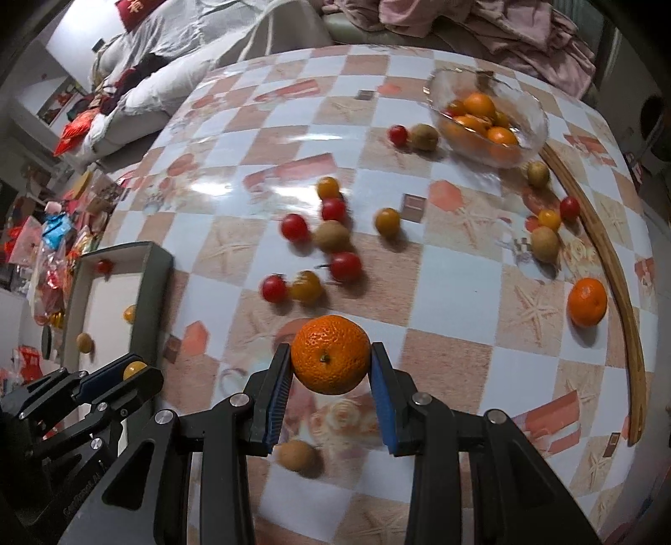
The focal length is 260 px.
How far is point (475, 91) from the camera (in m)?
0.188
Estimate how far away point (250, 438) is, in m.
0.065
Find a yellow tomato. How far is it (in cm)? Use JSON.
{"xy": [134, 369], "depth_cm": 12.4}
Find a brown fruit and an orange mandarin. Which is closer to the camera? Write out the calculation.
Brown fruit: pixel (295, 457), depth ≈ 14.0 cm
Orange mandarin: pixel (331, 354), depth ≈ 10.2 cm
Compare the depths: 10.2 < 14.0
Closer to the camera: orange mandarin
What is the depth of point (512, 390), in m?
0.137
